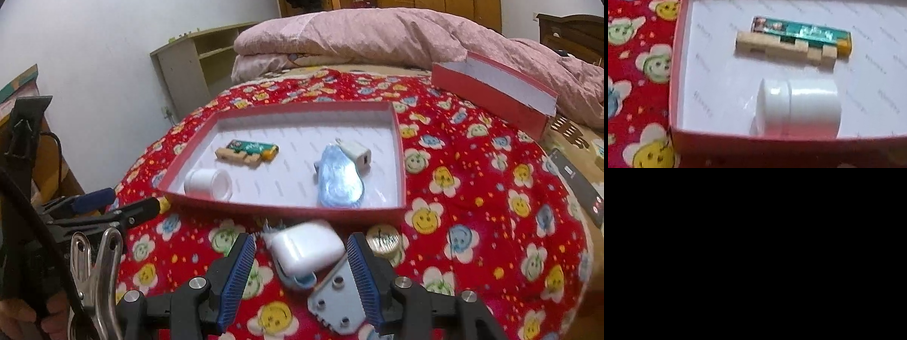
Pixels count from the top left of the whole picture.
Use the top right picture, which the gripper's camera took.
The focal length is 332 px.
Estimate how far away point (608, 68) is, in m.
0.240
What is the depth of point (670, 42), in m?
0.257
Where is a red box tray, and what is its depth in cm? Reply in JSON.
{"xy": [848, 140], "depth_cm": 16.9}
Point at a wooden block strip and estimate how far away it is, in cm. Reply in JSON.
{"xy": [785, 49], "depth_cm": 23.8}
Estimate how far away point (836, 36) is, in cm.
24.6
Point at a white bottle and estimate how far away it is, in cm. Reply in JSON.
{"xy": [802, 106], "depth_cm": 17.2}
